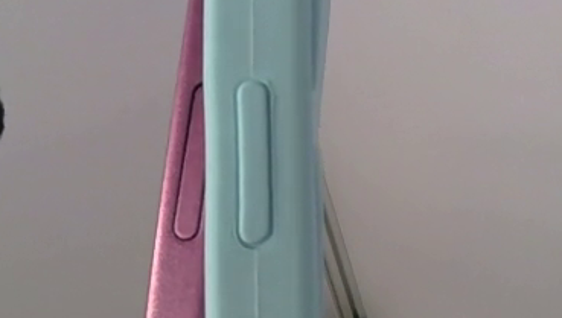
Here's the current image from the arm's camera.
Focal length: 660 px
The z-distance from the camera to point (268,95) is 7.2cm.
From the lens, point (445,312) is about 70.2cm away.
Measured in 3D, the distance from the light blue case near (259,152) to point (268,95) is 0.6cm.
The distance of point (445,312) from point (306,209) is about 67.6cm.
The picture puts point (422,107) at a depth of 58.8cm.
From the lens, the light blue case near (259,152) is about 7.0cm away.
